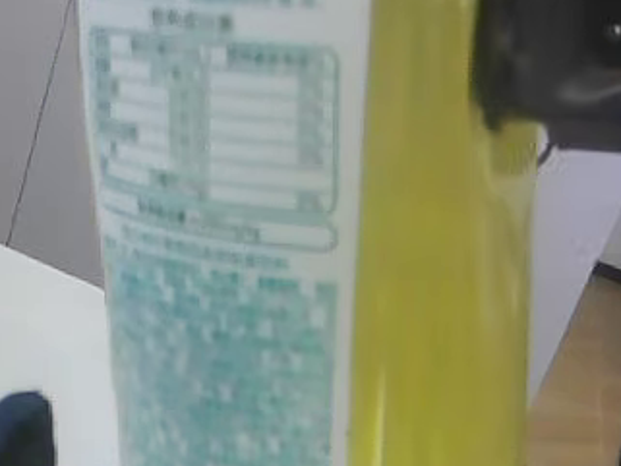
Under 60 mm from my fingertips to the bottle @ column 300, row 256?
yes
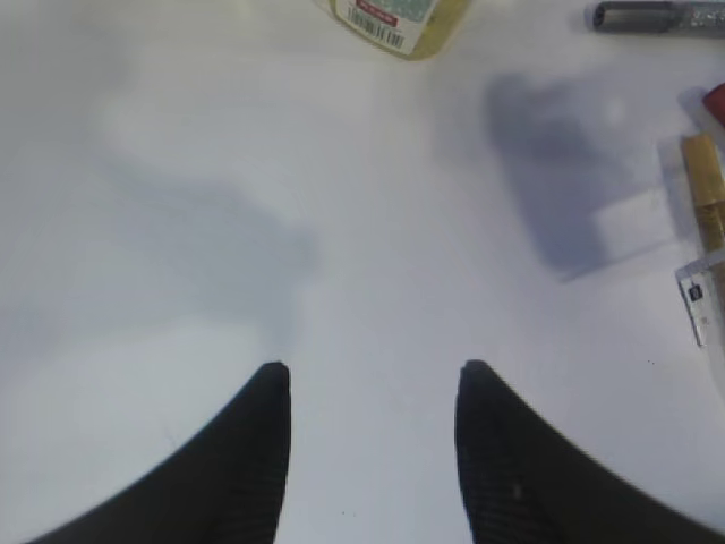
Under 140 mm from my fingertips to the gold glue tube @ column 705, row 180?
no
